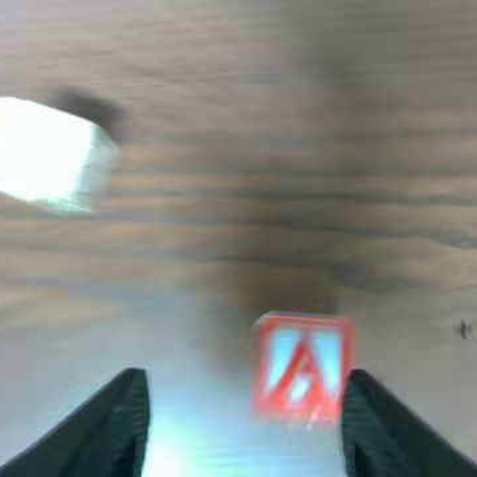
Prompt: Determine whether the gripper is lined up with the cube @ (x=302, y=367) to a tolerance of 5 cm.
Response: yes

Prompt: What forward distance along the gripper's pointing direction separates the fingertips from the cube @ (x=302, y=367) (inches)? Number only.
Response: 1.3

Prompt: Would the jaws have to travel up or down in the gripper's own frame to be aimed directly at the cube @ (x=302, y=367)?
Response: down

